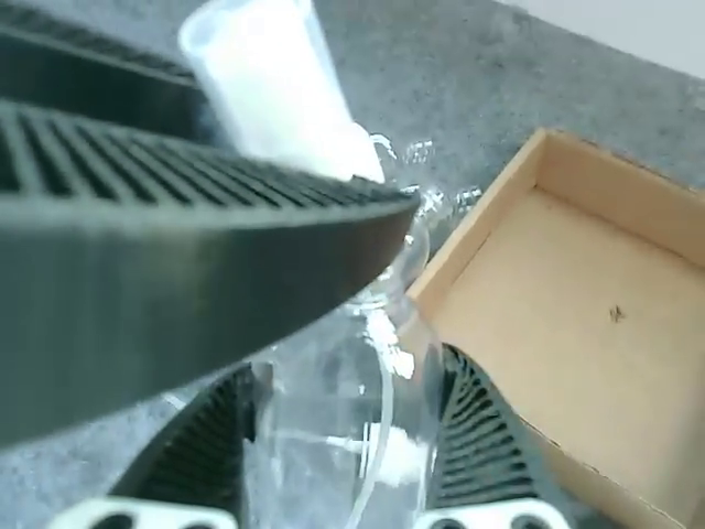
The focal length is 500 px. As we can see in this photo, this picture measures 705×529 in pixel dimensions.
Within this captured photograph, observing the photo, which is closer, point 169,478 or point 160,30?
point 169,478

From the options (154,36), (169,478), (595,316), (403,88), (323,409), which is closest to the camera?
(169,478)

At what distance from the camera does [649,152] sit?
35.2 cm

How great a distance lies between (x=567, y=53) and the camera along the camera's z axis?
0.406 metres

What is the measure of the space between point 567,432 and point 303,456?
0.558 ft

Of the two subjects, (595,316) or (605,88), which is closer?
(595,316)

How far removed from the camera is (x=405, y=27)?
45.0 cm

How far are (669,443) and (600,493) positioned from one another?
43 millimetres

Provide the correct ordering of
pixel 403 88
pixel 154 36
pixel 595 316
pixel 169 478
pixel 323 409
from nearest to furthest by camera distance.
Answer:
pixel 169 478
pixel 323 409
pixel 595 316
pixel 403 88
pixel 154 36

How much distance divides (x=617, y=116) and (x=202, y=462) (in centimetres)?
39.3

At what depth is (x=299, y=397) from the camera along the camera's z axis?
0.339 ft

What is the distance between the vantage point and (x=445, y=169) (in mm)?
341

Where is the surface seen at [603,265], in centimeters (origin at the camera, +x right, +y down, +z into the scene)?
(13.9, 0.0, 29.0)

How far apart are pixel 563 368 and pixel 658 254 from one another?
10.1 cm

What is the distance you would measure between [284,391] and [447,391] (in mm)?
35

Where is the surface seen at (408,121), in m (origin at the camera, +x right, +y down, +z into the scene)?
(0.033, -0.107, 0.371)

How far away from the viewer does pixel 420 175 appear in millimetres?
337

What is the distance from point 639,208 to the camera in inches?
11.19

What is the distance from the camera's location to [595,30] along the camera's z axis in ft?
1.255

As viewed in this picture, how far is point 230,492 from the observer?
82 mm

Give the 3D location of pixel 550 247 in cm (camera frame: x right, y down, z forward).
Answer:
(11.1, -1.1, 29.7)

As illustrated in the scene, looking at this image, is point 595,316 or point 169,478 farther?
point 595,316
